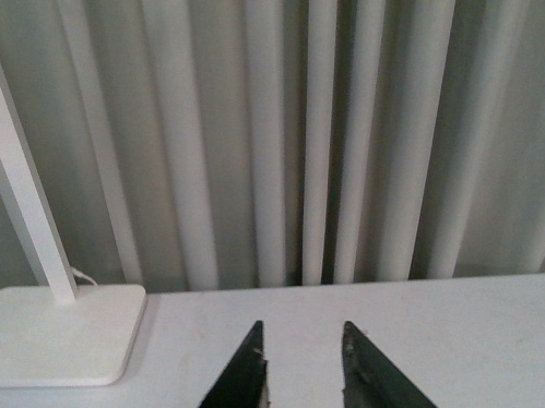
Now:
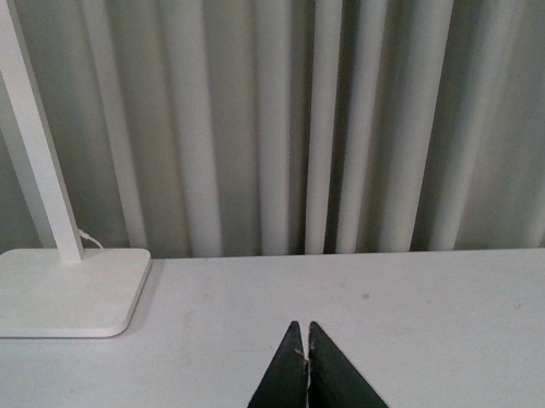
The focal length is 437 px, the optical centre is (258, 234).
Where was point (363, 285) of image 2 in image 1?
[361, 319]
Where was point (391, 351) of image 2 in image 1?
hidden
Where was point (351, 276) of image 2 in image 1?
[349, 309]
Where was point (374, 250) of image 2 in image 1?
[372, 280]
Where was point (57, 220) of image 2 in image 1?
[49, 262]
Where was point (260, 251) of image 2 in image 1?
[257, 285]
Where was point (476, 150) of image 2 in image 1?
[474, 179]
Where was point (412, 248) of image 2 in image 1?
[410, 276]
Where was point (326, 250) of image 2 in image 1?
[323, 281]
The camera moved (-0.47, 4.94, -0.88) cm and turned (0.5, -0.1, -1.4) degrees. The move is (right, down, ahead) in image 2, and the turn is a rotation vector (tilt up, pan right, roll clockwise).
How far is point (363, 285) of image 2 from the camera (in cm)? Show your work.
In image 1: (361, 319)
Lens distortion: small
Without the rotation = (361, 319) rotated by (-0.5, 0.1, 1.4) degrees = (360, 326)
Shift in y = 326 − 285 = 41 px
Pixels from centre = 326 − 234 = 92 px
Depth = (focal length × move down − pixels from centre × move ahead) / shift = (437 × 4.94 − 92 × (-0.88)) / 41 = (2158.78 − (-80.96)) / 41 = 2239.74 / 41 = 54.6 cm
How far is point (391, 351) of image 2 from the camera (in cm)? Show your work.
In image 1: hidden, so can't triangulate
Estimated depth ≈ 44.5 cm
